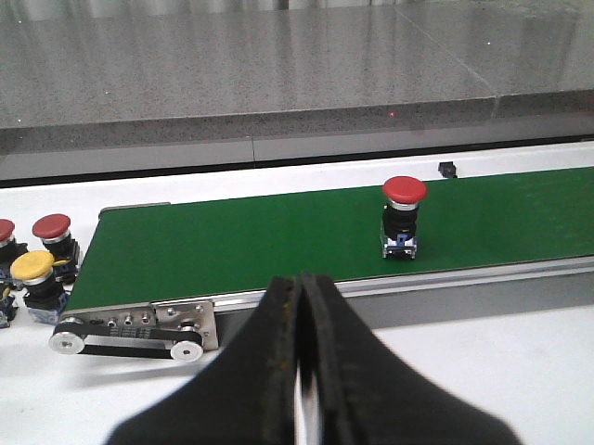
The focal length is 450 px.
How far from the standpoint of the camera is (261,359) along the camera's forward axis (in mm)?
76

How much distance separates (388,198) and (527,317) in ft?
0.65

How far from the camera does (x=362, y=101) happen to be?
67.5 cm

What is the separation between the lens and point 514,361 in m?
0.42

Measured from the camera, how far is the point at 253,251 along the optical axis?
17.75 inches

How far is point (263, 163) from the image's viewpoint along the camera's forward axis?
716mm

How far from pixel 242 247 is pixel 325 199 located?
0.12m

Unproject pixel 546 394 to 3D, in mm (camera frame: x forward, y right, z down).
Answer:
(393, 213, 165)

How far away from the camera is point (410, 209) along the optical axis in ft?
1.33

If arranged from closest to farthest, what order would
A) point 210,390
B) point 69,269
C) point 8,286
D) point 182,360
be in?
point 210,390 → point 182,360 → point 8,286 → point 69,269

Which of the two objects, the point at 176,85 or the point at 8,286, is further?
the point at 176,85

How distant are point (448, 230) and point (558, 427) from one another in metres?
0.19

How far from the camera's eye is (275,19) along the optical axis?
3.585 ft

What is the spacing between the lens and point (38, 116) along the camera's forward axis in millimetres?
659

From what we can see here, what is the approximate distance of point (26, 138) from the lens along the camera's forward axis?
64.5 centimetres

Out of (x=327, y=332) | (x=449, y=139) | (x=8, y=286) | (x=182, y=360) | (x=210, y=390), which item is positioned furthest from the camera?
(x=449, y=139)

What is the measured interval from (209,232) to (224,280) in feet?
0.24

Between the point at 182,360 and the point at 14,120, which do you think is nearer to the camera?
the point at 182,360

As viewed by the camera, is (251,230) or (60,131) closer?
(251,230)

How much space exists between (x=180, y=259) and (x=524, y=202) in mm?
370

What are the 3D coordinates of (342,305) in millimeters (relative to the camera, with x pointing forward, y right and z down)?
(100, 10, 23)

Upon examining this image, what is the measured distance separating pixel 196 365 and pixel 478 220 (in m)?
0.32

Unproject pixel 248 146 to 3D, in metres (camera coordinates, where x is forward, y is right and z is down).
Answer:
(0.691, -0.075, -0.085)
